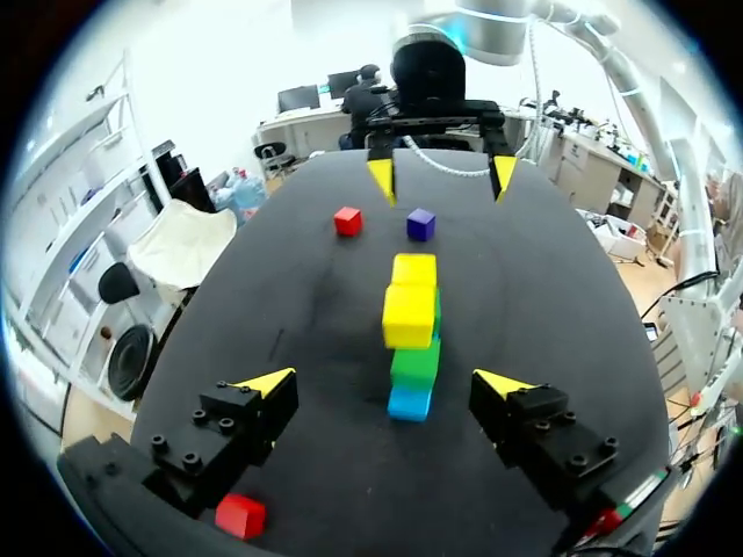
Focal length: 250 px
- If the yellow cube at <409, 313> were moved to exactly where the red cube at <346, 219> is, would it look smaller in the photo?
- Yes
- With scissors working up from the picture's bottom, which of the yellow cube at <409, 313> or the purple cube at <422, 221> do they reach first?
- The yellow cube
